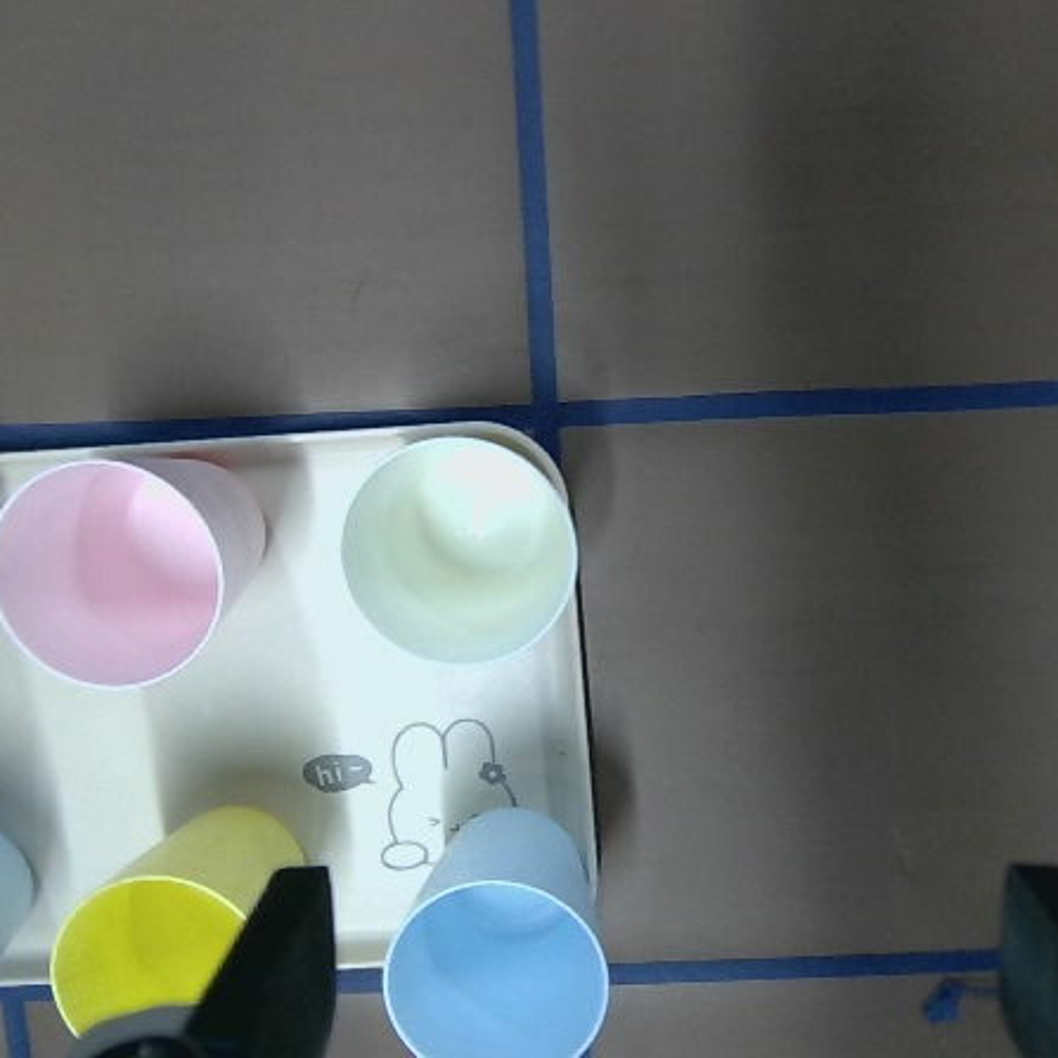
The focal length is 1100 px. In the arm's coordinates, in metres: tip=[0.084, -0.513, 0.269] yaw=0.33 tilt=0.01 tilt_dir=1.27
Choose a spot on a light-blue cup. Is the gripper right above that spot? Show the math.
Light-blue cup: at (495, 973)
Spot straight below the gripper: (626, 563)
Gap right in the picture ~ -0.055 m
Gap up in the picture ~ -0.157 m
Picture right, in the arm's axes = (cos(yaw), sin(yaw)) = (cos(0.33), sin(0.33)) = (0.946, 0.324)
Picture up, in the arm's axes = (-sin(yaw), cos(yaw)) = (-0.324, 0.946)
Move = gap right * picture right + gap up * picture up = -0.055 * (0.946, 0.324) + (-0.157) * (-0.324, 0.946) = (-0.001, -0.166) m
Target = tip + move = (0.084, -0.513) + (-0.001, -0.166) = (0.083, -0.679) m
Distance to move = sqrt((-0.001)**2 + (-0.166)**2) = 0.166 m
Lined up (within 0.02 m)? 0.166 >= 0.02, so no
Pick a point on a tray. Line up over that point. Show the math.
Tray: at (306, 720)
Spot straight below the gripper: (626, 563)
Gap right in the picture ~ -0.131 m
Gap up in the picture ~ -0.062 m
Picture right, in the arm's axes = (cos(yaw), sin(yaw)) = (cos(0.33), sin(0.33)) = (0.946, 0.324)
Picture up, in the arm's axes = (-sin(yaw), cos(yaw)) = (-0.324, 0.946)
Move = gap right * picture right + gap up * picture up = -0.131 * (0.946, 0.324) + (-0.062) * (-0.324, 0.946) = (-0.104, -0.101) m
Target = tip + move = (0.084, -0.513) + (-0.104, -0.101) = (-0.020, -0.614) m
Distance to move = sqrt((-0.104)**2 + (-0.101)**2) = 0.145 m
Lined up to begin with (within 0.02 m)? 0.145 >= 0.02, so no
